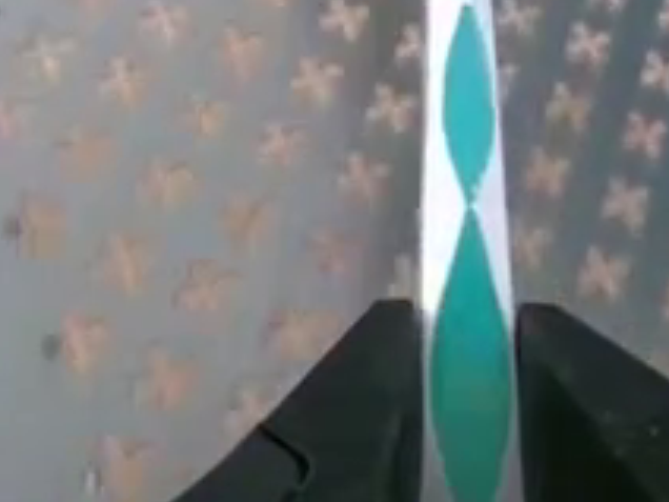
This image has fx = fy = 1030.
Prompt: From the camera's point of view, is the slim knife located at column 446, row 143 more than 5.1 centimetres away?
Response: Yes.

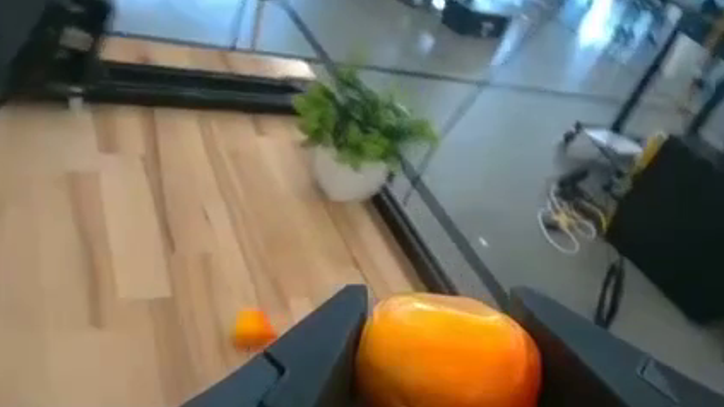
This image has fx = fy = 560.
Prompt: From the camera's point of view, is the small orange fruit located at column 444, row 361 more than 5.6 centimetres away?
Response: Yes.

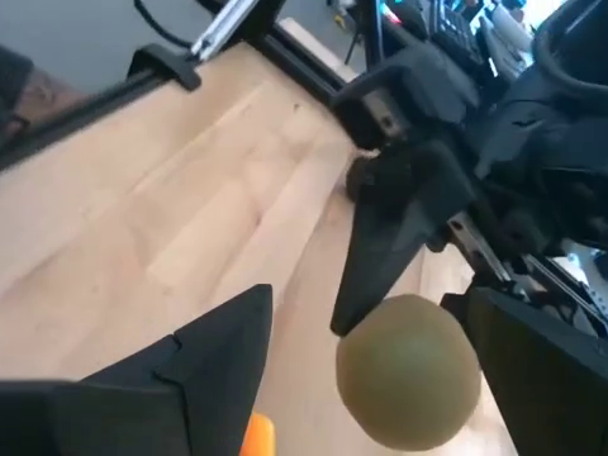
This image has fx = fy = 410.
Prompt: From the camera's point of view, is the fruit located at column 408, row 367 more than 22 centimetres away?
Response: No.

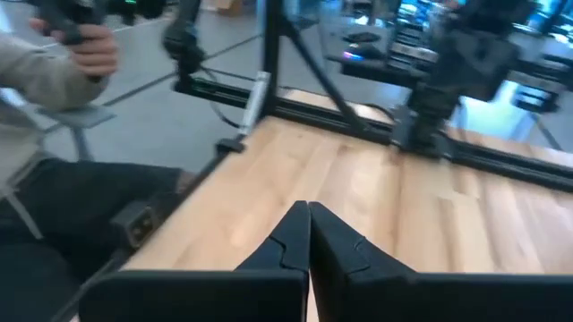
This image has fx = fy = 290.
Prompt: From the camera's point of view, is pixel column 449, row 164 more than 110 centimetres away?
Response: No.

